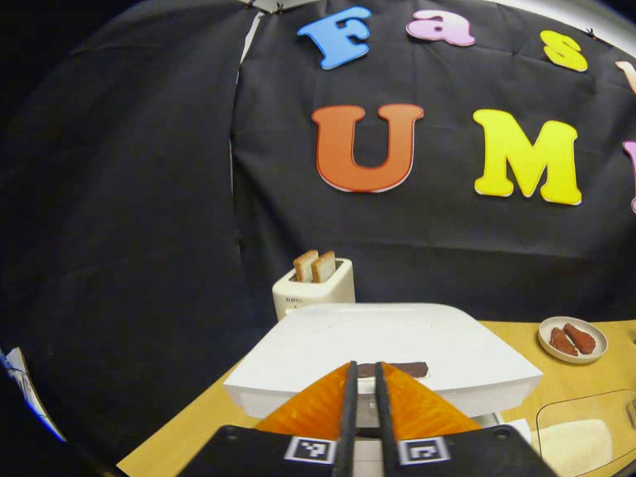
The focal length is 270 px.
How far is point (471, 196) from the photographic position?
0.62m

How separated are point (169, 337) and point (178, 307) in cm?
11.1

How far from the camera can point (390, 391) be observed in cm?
10.6

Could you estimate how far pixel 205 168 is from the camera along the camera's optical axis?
0.70 m

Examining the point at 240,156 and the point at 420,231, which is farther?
the point at 240,156

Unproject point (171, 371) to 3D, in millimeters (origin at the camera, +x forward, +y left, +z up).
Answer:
(635, 497, -445)

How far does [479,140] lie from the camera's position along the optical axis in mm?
579

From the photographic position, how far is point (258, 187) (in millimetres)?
778

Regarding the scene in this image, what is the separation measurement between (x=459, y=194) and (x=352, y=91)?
1.525 feet

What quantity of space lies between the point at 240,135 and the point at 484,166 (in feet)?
2.39

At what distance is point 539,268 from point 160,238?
1071 mm

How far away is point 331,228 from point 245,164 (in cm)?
35.2

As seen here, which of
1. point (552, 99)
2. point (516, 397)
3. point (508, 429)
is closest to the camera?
point (508, 429)

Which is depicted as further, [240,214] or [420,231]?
[240,214]

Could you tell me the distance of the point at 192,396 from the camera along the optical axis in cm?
66.6

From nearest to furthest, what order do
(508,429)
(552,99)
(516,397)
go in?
(508,429), (516,397), (552,99)

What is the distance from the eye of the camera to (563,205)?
500 mm

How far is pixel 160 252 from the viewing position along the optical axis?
632 mm

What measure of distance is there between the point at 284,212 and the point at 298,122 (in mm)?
314

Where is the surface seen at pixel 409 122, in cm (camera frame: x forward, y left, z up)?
(63.5, -23.4, 37.5)

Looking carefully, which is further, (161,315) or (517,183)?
(161,315)

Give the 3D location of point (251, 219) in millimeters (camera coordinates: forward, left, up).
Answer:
(815, 212, 69)

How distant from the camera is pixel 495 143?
56.3 centimetres
